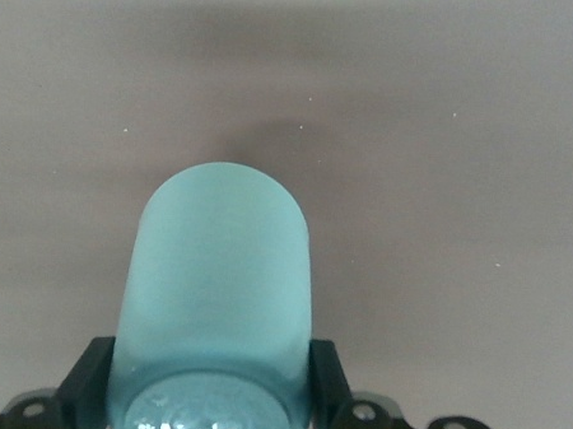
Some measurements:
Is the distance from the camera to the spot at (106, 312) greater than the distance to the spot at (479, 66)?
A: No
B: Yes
B
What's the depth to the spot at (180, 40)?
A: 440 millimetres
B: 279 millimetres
B
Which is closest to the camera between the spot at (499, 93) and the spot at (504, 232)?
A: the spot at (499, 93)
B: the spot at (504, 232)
A
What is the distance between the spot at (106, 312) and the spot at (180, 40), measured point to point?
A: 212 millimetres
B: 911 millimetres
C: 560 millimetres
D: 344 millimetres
A
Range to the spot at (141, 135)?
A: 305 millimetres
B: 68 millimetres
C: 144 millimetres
A
